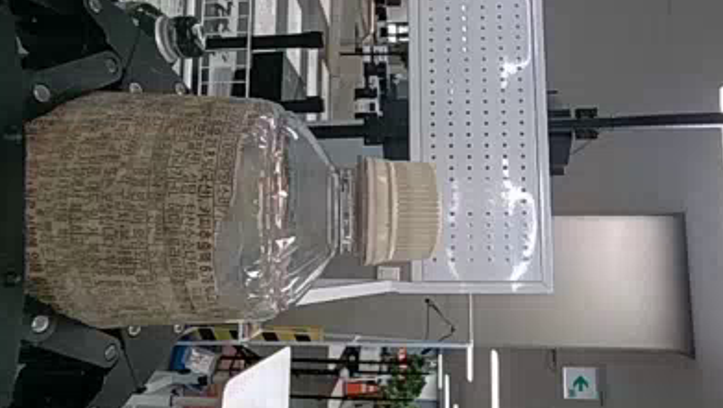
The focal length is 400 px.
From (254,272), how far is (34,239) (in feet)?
0.146

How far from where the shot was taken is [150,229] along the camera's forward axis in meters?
0.082

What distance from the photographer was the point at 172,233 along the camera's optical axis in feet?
0.269

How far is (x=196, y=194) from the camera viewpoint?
0.082 meters

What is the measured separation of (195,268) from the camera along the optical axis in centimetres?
8.9

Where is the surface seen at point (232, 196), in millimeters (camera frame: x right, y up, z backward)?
(-27, 2, -83)

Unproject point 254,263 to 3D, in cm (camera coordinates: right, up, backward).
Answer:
(-2.4, -1.3, -8.9)

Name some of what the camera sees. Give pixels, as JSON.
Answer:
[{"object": "cream-capped bottle", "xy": [269, 207]}]

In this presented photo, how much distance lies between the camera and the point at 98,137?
8.5cm

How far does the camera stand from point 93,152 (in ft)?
0.273

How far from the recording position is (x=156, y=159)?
8.3 centimetres

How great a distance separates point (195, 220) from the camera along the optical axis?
82mm
